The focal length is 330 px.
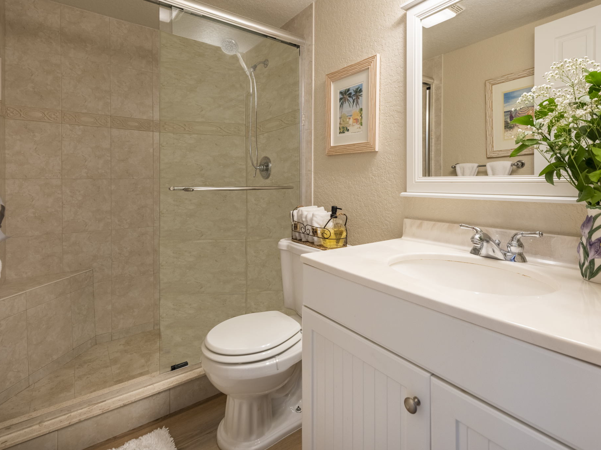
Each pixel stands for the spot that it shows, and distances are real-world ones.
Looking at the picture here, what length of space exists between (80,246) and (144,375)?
1042 millimetres

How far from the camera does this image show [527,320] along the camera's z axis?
0.55m

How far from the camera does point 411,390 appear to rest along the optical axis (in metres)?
0.71

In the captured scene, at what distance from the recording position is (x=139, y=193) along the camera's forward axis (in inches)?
96.4

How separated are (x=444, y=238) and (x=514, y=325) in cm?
69

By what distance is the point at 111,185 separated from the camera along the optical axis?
236cm

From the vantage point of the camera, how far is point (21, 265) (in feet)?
6.70

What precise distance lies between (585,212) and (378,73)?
94cm

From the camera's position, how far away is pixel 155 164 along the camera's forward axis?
8.14ft

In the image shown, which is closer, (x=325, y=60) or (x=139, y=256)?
(x=325, y=60)

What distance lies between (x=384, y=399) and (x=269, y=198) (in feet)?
4.48

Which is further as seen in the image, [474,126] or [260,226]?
[260,226]

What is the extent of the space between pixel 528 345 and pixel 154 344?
233 cm

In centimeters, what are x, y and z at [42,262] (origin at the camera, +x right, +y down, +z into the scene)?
(-161, 23, 211)

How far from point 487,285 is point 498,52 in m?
0.73

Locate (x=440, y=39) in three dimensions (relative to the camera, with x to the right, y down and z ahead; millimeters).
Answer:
(510, -678, 1201)

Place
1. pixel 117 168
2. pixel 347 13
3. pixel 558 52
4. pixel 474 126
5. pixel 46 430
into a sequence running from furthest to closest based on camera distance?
pixel 117 168 → pixel 347 13 → pixel 46 430 → pixel 474 126 → pixel 558 52

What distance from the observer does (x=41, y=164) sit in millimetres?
2114

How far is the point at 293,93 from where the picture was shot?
192 cm

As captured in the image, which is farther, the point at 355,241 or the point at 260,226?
the point at 260,226

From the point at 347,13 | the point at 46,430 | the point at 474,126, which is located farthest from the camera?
the point at 347,13

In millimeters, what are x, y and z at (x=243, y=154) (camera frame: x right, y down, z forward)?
(-328, -412, 1943)

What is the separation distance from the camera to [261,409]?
56.4 inches
